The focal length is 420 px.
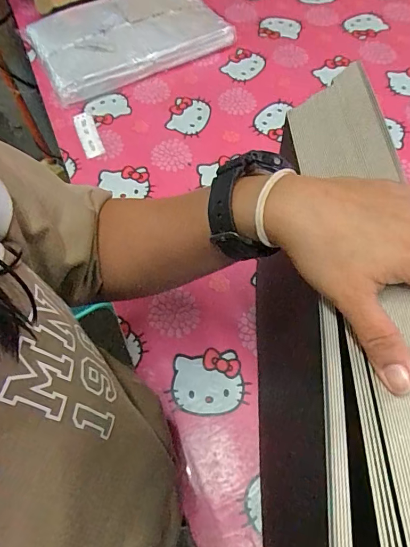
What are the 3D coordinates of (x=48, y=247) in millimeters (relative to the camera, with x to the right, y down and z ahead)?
(-105, -17, 283)

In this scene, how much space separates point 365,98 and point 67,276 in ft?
0.837

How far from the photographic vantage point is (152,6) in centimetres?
79.0

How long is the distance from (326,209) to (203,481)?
12.92 inches

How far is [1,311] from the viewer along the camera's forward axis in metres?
0.209

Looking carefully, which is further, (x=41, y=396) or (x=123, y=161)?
(x=123, y=161)

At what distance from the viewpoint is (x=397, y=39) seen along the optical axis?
0.740 meters

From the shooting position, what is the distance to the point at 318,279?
222 mm

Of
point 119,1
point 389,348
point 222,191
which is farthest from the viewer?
point 119,1

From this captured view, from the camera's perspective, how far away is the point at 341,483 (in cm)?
19.7

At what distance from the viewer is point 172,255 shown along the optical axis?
0.295m

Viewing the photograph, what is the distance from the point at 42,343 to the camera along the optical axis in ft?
0.742

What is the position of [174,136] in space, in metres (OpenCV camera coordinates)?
(-0.048, -0.221, 0.670)

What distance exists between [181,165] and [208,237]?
15.77 inches

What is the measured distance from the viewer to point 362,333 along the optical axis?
0.212 meters

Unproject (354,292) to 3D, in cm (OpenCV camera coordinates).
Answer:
(7.6, 0.9, 21.1)

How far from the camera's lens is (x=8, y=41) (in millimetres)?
907

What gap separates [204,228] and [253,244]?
1.39 inches

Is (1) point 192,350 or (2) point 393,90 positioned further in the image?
(2) point 393,90

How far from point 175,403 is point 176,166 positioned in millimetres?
351

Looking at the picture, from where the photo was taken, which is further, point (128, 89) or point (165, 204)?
point (128, 89)

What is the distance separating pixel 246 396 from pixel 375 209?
29.7cm

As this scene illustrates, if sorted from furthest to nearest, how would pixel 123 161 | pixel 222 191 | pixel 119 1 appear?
pixel 119 1 → pixel 123 161 → pixel 222 191
